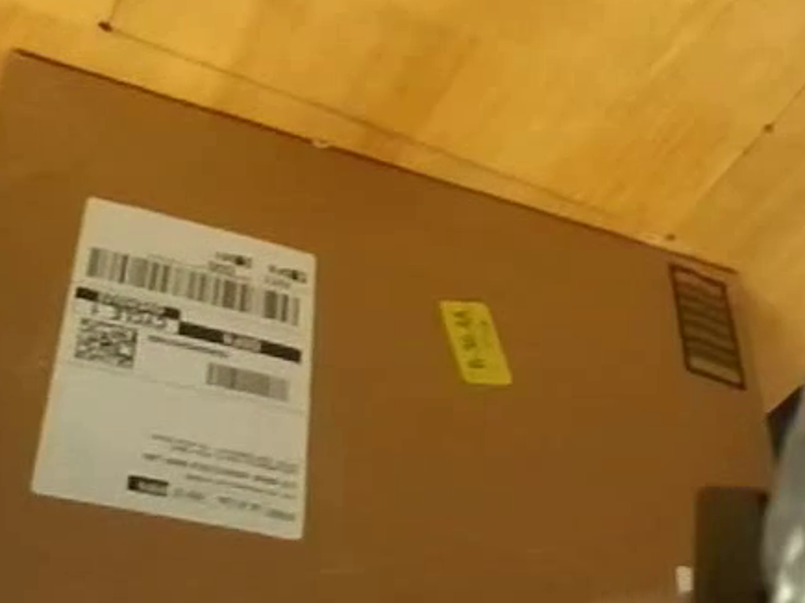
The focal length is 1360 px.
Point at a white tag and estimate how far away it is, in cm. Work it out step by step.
Position in the image: (171, 441)
Edges: (59, 345), (309, 389)
Span in the image = √((309 - 59)² + (389 - 345)²) = 254 px
Real span ≈ 10.1 cm
Depth = focal length · real span / span in the image = 1360 · 10.1 / 254 = 54.1 cm
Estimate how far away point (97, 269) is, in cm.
56.7
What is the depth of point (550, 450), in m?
0.618
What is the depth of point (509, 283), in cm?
67.6
